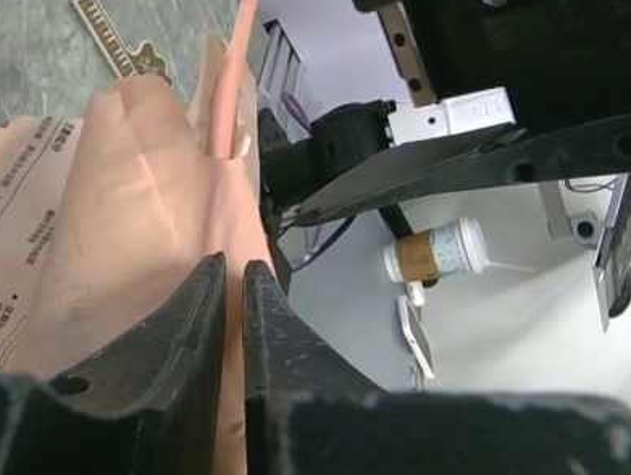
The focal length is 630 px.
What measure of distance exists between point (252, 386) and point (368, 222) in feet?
3.017

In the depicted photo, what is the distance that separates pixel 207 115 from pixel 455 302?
1.216 m

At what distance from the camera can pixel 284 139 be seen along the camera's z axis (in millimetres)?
719

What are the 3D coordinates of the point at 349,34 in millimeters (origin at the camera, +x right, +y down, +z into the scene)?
(45, -274, 845)

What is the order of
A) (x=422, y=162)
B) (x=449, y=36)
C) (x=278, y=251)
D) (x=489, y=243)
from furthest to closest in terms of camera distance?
1. (x=489, y=243)
2. (x=278, y=251)
3. (x=449, y=36)
4. (x=422, y=162)

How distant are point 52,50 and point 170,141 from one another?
28.7 cm

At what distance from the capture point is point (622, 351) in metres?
1.368

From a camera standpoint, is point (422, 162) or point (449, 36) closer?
point (422, 162)

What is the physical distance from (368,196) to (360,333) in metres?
0.622

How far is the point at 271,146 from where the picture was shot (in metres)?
0.679

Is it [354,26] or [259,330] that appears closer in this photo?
[259,330]

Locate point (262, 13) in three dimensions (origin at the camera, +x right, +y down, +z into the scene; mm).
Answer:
(-72, -302, 832)

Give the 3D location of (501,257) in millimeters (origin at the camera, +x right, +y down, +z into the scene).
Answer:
(304, 32, 1076)

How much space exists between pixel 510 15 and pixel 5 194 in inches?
7.73

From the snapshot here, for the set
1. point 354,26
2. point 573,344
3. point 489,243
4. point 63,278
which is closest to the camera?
point 63,278

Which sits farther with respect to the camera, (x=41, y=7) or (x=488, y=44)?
(x=41, y=7)

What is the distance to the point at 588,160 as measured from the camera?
8.51 inches

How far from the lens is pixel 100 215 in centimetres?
16.1

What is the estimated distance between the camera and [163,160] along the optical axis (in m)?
0.169

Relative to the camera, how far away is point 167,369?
0.083 metres

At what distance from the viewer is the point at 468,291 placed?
1313 millimetres

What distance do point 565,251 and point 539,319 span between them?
1.014ft

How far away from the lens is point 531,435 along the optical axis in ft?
0.114
